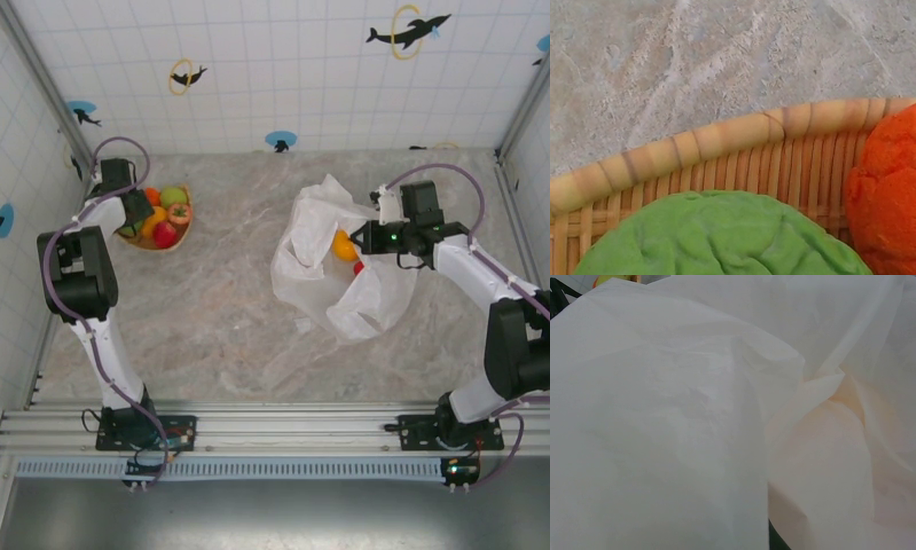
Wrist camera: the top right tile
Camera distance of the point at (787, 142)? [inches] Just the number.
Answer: 5.2
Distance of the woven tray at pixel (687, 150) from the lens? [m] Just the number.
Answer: 0.123
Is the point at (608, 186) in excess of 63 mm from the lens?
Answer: yes
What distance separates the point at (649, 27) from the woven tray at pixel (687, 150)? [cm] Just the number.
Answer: 6.2
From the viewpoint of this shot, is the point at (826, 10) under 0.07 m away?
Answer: no
